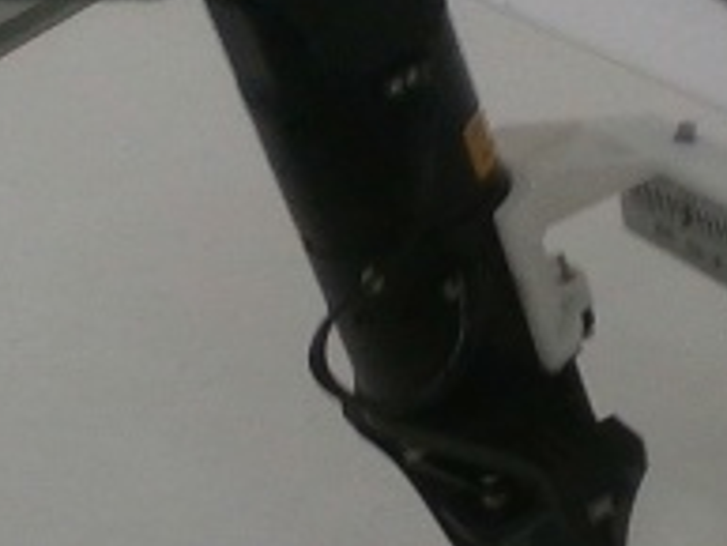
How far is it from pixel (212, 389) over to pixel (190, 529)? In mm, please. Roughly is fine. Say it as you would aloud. Seventy millimetres
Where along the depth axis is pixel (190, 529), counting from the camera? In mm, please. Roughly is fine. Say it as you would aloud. Five hundred ninety-nine millimetres
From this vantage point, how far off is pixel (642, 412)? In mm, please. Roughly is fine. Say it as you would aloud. Six hundred thirty-one millimetres
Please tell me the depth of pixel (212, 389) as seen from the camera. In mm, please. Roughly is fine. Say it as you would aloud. Six hundred fifty-two millimetres
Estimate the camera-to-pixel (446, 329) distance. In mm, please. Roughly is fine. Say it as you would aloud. Four hundred twelve millimetres
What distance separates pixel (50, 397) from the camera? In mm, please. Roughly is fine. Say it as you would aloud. Six hundred fifty-six millimetres
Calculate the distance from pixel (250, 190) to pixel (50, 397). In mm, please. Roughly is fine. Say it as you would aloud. One hundred forty-three millimetres
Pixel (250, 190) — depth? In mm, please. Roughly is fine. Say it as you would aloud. Seven hundred forty-six millimetres
